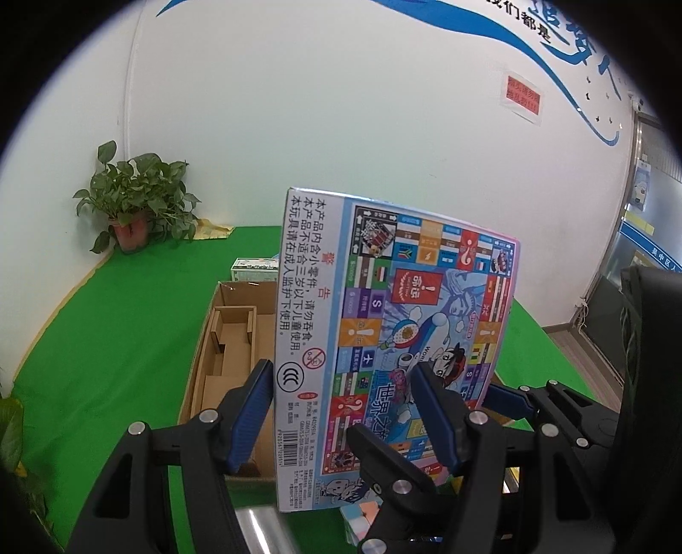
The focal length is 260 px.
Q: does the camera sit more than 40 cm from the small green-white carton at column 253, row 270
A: yes
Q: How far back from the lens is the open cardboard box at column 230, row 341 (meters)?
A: approx. 0.39 m
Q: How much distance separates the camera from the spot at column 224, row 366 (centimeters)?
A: approx. 35 cm
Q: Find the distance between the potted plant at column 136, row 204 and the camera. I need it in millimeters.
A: approx. 577 mm
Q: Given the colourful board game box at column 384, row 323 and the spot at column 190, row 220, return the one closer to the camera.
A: the colourful board game box at column 384, row 323
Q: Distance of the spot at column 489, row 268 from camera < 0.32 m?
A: yes
